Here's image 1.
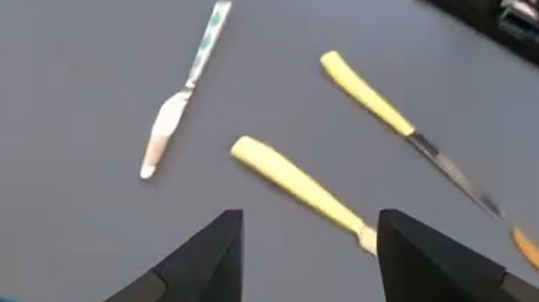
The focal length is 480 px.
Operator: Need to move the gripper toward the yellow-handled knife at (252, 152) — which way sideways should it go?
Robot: left
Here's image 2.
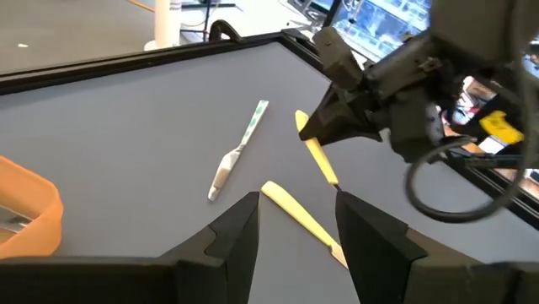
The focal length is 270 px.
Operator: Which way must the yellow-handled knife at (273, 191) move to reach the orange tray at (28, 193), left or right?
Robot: left
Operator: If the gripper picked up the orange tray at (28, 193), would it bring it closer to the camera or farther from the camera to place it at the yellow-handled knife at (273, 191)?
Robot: farther
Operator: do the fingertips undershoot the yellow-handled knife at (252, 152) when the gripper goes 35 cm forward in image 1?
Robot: no
